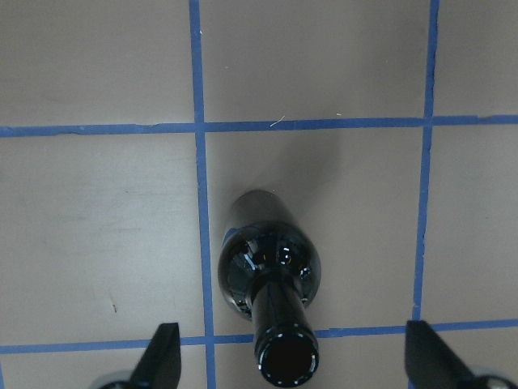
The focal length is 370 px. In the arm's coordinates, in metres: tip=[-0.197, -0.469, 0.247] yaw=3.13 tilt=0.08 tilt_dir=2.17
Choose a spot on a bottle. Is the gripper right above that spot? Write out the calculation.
Bottle: at (269, 269)
Where the gripper would land: (284, 304)
Error right in the picture ≈ -0.004 m
Error up in the picture ≈ 0.000 m
Picture right, in the arm's axes = (cos(yaw), sin(yaw)) = (cos(3.13), sin(3.13)) = (-1.000, 0.012)
Picture up, in the arm's axes = (-sin(yaw), cos(yaw)) = (-0.012, -1.000)
Move = error right × picture right + error up × picture up = -0.004 × (-1.000, 0.012) + 0.000 × (-0.012, -1.000) = (0.004, 0.000) m
Goal = tip + move = (-0.197, -0.469) + (0.004, 0.000) = (-0.193, -0.469) m
Length of the move = √(0.004² + 0.000²) = 0.004 m
Lined up (within 0.02 m)? 0.004 < 0.02, so yes
